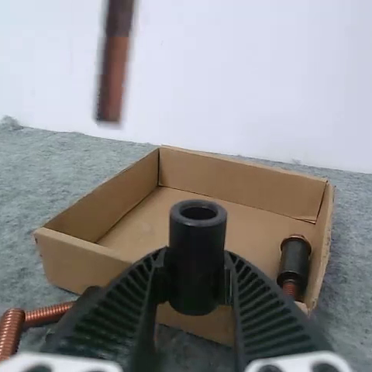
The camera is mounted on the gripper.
Okay, and how long is the sleeve at x=197, y=251 in cm? Round it. 4cm
I'm about to grab the sleeve at x=197, y=251. How wide is it in cm? Round it. 2cm
